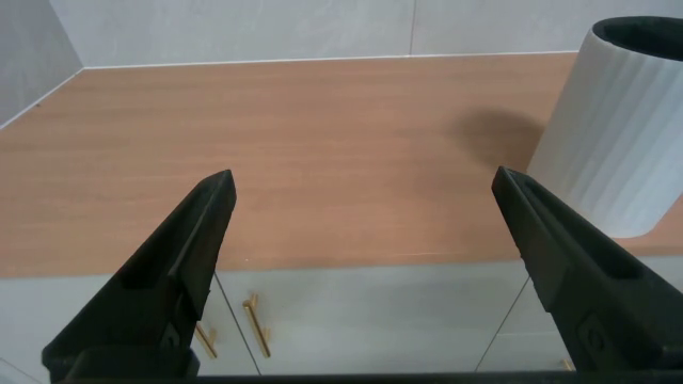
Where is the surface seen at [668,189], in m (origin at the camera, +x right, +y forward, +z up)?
(0.344, 0.360, 0.004)

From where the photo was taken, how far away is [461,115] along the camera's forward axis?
0.628 m

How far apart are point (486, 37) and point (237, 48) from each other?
59.7cm

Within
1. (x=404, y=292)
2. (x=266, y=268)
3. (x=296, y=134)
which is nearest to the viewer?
(x=266, y=268)

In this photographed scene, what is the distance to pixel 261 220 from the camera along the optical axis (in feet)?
1.421

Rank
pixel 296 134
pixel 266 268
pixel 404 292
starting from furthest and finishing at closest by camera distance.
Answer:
pixel 296 134 > pixel 404 292 > pixel 266 268

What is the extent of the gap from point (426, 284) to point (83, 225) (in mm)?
443

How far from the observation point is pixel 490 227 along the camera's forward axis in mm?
417

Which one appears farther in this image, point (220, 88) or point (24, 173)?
point (220, 88)

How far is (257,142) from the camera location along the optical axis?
0.568 m

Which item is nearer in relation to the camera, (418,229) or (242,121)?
(418,229)

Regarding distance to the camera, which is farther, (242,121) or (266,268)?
(242,121)

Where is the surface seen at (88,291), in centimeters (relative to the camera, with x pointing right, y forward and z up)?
(-29.8, 40.4, -11.6)

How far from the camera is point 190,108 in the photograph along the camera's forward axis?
0.665 m

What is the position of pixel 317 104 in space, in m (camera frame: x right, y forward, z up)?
(-0.045, 0.671, 0.173)

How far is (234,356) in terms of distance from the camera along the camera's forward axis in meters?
0.589

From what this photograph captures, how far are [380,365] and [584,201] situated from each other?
1.518ft

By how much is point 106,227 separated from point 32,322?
0.172 meters

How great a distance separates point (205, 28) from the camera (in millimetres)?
790

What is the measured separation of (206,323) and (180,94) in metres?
0.474

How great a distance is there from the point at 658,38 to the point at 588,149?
0.129 meters

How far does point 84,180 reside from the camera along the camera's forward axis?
50.3 centimetres

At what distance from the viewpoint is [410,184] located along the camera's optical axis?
0.483 m
